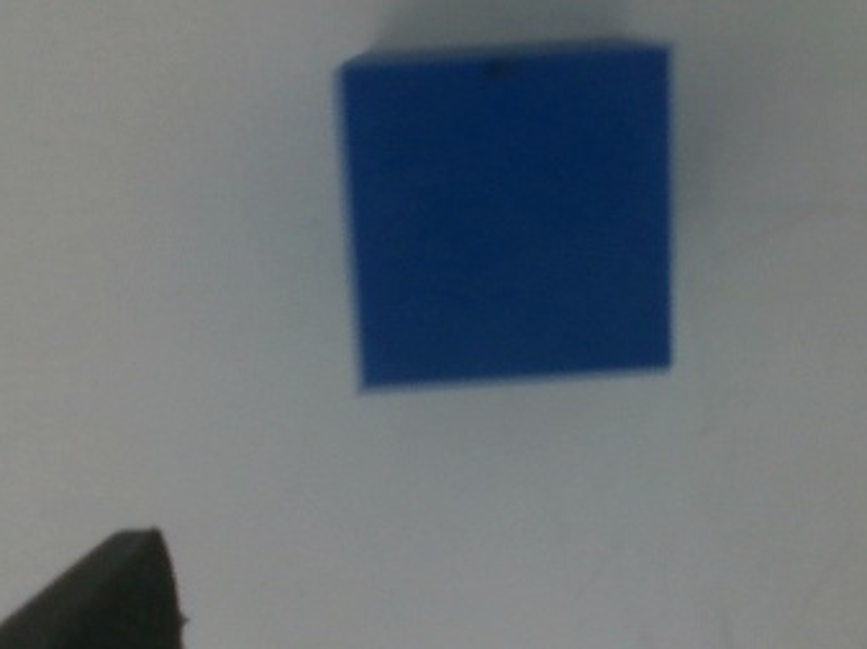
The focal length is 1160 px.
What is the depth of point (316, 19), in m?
0.219
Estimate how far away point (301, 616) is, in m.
0.248
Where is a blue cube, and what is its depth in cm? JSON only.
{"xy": [509, 139], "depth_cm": 17.3}
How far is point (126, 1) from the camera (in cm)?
21.8
